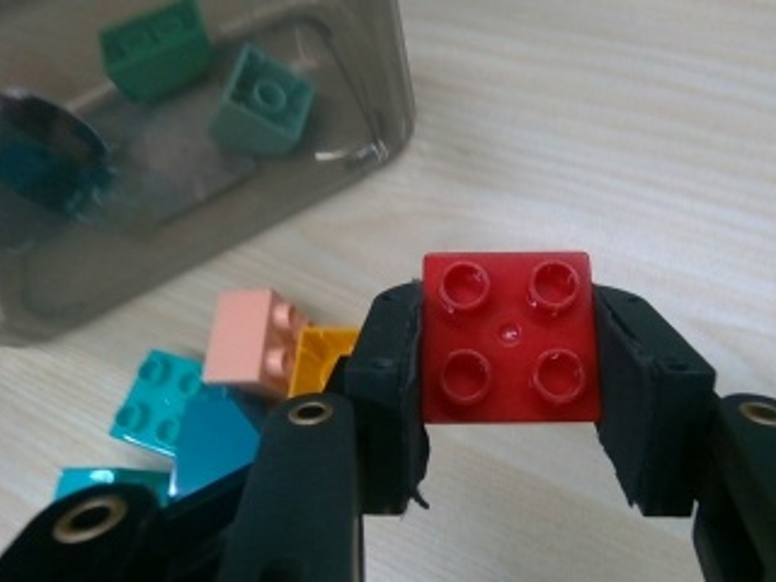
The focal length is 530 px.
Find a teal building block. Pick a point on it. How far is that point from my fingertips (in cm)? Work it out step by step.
Where the fingertips would meet: pixel (501, 321), depth ≈ 11.2 cm
Teal building block: pixel (258, 122), depth ≈ 21.6 cm
Ahead = object depth - fingertip depth = 21.6 - 11.2 = 10.4 cm
Right of the fingertips ≈ -9.2 cm
Down from the fingertips ≈ -7.6 cm
Straight-line distance = √(ahead² + right² + down²) = √(10.4² + (-9.2)² + (-7.6)²) = 15.8 cm
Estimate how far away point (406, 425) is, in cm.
7.5
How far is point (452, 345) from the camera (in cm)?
9.7
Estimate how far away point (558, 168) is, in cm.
21.6
